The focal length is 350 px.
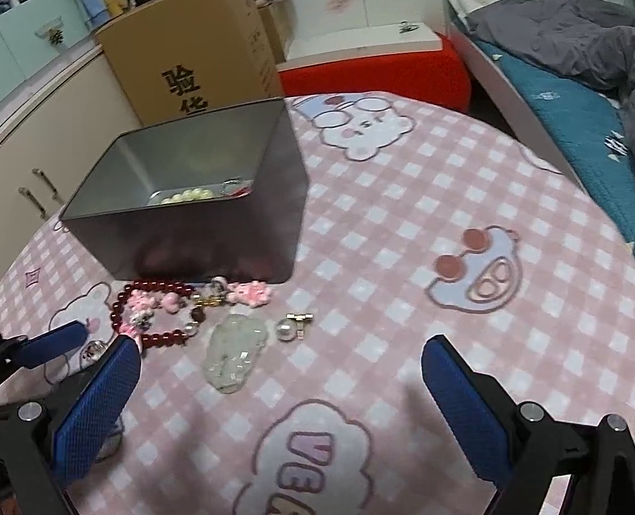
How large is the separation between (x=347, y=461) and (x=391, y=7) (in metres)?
1.713

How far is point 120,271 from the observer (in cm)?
21.9

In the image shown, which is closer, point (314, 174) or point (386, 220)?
point (386, 220)

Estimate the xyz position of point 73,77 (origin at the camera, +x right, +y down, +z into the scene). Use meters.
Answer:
(-0.693, -0.519, 0.729)

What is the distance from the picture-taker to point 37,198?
0.651 m

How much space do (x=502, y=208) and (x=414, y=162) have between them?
0.072 m

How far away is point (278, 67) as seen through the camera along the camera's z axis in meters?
1.240

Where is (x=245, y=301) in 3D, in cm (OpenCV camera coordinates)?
(-4.0, 2.5, 19.4)

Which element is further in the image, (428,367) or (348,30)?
(348,30)

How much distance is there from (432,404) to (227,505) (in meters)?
0.104

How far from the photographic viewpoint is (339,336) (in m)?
0.174

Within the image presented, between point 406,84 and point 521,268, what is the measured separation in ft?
4.284

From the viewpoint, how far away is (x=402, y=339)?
0.166 m

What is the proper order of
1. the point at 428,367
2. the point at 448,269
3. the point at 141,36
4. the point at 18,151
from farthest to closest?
the point at 141,36
the point at 18,151
the point at 448,269
the point at 428,367

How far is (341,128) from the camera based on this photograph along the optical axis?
0.918 feet

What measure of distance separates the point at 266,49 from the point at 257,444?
1.245m

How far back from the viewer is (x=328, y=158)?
261mm

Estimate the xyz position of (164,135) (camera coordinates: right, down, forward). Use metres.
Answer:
(-0.112, -0.090, 0.231)

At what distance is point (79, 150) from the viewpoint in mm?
790

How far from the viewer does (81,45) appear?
82.7 cm

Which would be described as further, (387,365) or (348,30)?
(348,30)

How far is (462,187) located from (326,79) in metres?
1.224

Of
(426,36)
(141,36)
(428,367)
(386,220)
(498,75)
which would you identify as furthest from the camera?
(426,36)
